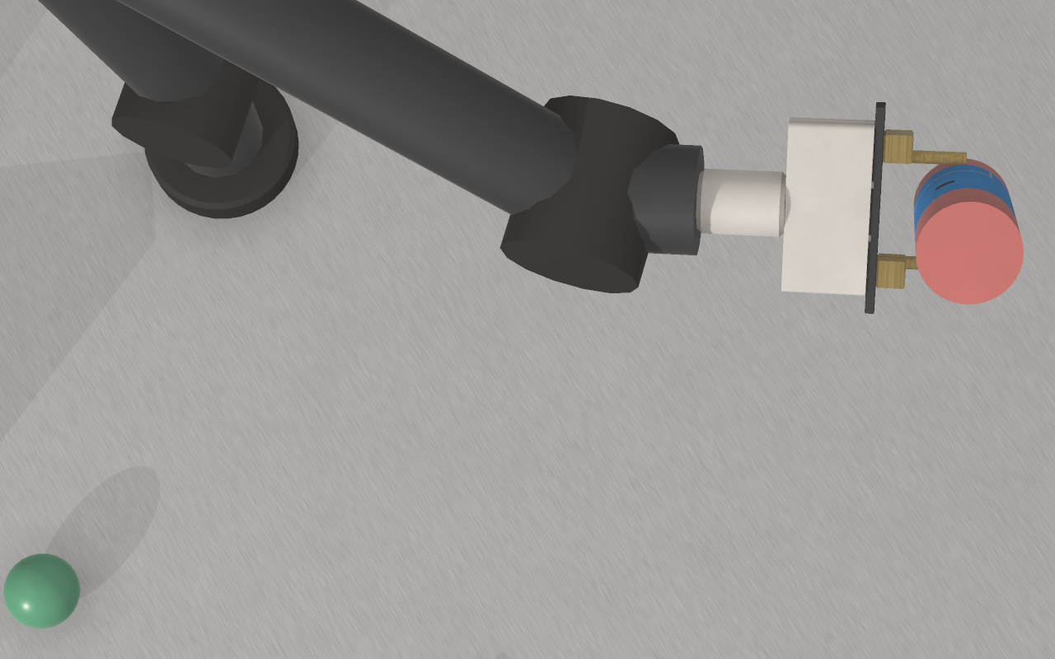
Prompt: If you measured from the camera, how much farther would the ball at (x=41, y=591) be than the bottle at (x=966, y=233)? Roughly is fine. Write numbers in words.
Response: One foot.

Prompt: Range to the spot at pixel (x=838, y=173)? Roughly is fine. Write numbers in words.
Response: Four feet.

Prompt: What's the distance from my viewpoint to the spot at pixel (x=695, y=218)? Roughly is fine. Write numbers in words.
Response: Four feet.

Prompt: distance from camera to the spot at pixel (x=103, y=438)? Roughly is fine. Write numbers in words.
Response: Five feet.

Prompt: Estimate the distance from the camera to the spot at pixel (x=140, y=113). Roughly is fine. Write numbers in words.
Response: Five feet.

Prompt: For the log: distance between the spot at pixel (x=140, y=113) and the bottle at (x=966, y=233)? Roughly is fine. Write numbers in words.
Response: Two feet.

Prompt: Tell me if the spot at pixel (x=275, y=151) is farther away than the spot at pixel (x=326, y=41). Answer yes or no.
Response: Yes.

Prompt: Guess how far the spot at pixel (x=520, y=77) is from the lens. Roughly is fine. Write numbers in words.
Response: Five feet.

